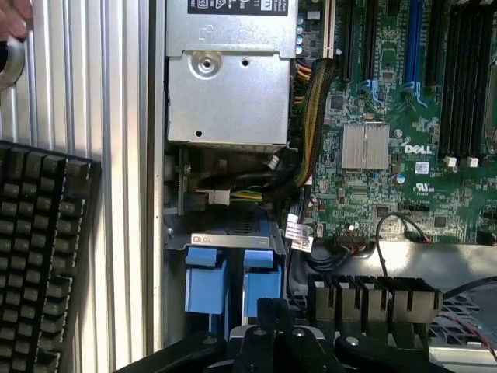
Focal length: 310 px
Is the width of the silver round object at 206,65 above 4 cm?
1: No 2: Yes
1
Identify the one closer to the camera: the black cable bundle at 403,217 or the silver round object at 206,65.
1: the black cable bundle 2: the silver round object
2
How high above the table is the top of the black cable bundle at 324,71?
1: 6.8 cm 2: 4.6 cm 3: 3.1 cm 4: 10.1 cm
4
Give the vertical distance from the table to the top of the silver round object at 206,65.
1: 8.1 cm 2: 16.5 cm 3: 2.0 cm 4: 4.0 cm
2
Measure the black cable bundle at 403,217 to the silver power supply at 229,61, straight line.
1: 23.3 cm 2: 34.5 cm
1
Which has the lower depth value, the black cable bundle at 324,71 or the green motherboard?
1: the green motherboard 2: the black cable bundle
2
